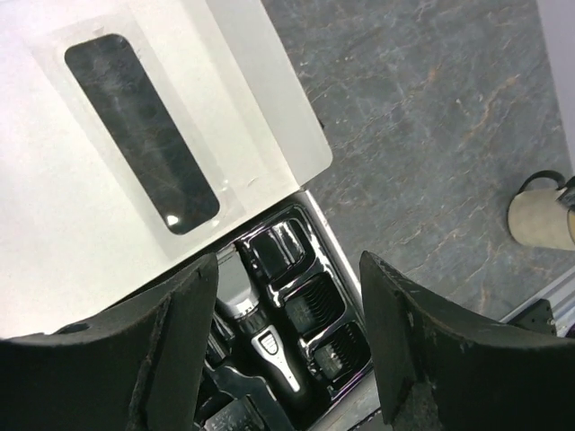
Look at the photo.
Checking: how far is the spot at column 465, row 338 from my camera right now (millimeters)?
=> The spot at column 465, row 338 sits about 62 millimeters away.
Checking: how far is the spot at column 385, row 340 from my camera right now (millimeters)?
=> The spot at column 385, row 340 sits about 109 millimeters away.
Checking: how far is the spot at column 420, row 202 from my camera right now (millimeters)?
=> The spot at column 420, row 202 sits about 456 millimeters away.
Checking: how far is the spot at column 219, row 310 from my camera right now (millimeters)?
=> The spot at column 219, row 310 sits about 304 millimeters away.
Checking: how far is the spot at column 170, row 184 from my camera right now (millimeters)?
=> The spot at column 170, row 184 sits about 269 millimeters away.
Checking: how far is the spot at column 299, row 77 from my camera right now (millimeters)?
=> The spot at column 299, row 77 sits about 385 millimeters away.
